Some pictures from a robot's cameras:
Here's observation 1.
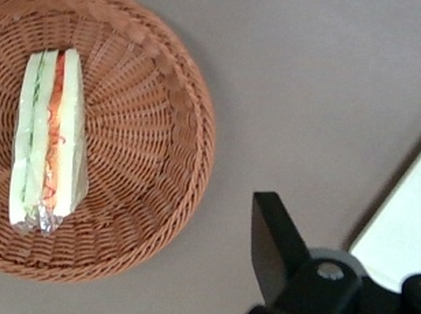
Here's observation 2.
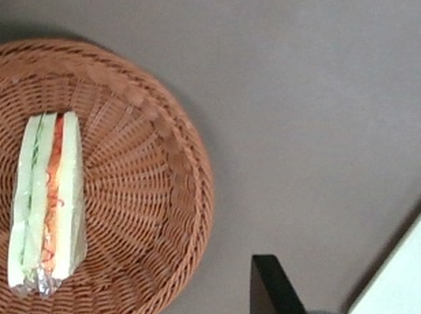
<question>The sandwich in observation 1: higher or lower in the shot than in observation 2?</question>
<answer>Higher.</answer>
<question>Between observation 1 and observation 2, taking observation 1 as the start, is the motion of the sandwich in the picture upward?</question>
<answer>No.</answer>
